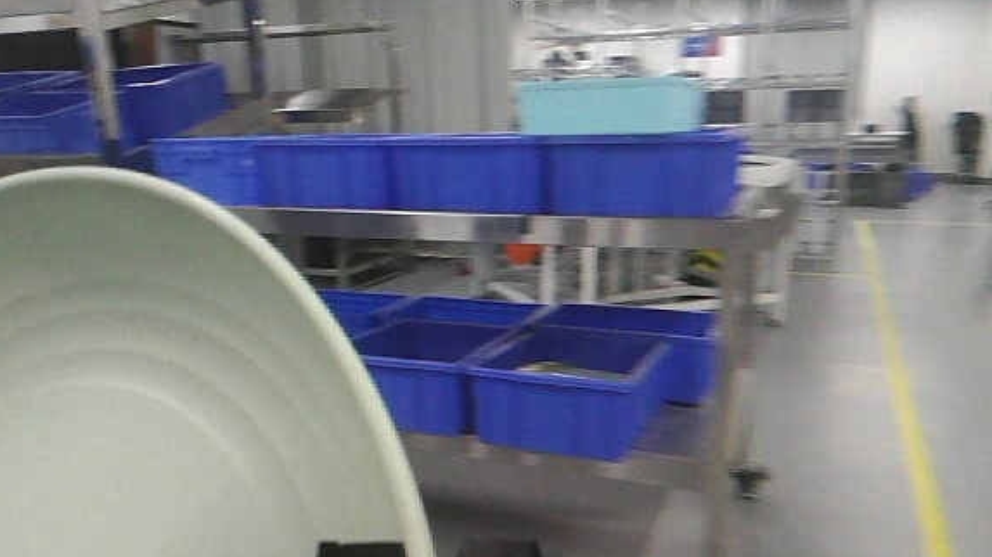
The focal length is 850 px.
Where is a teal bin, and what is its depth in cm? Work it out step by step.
Pixel: (611, 102)
Edge pixels: (516, 104), (703, 104)
Size in pixels = 703 − 516 = 187 px
True size ≈ 33.0 cm
Distance = focal length × true size ÷ size in pixels = 850 × 33.0 ÷ 187 = 150.0 cm
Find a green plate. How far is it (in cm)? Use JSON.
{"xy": [111, 502], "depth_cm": 15.3}
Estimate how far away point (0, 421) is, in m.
0.159
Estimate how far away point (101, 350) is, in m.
0.154
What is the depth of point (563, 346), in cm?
203.5
